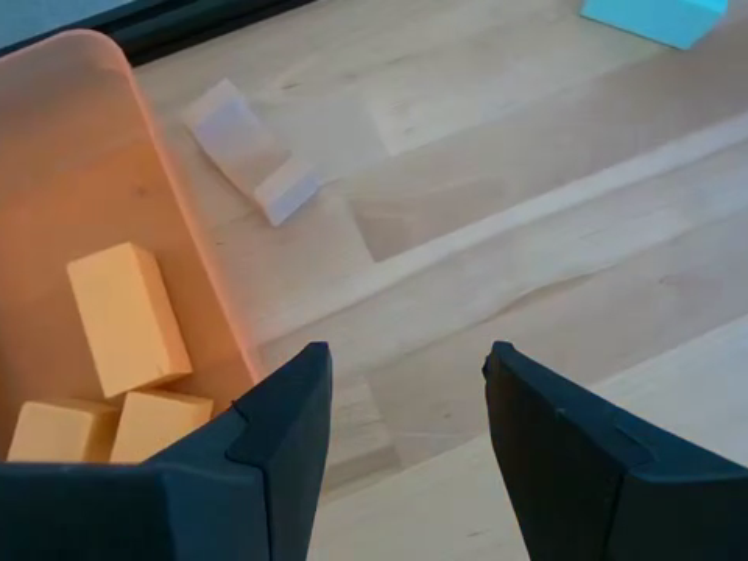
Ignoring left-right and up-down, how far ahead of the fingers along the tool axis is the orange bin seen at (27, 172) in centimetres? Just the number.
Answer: 16.2
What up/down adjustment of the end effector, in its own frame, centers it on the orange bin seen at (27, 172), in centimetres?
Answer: up: 2.3
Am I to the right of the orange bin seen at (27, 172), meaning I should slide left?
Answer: Yep.
